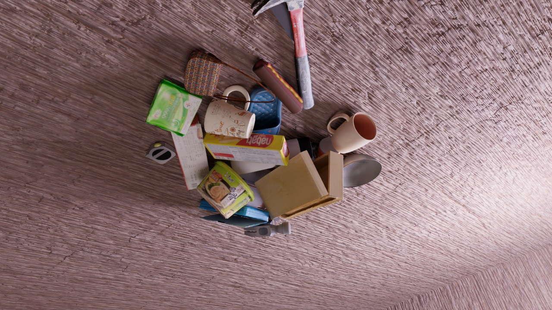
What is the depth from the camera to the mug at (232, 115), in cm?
89.9
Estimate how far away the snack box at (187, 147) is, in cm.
103.8
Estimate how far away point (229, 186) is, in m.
1.008
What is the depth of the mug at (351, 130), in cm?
103.8
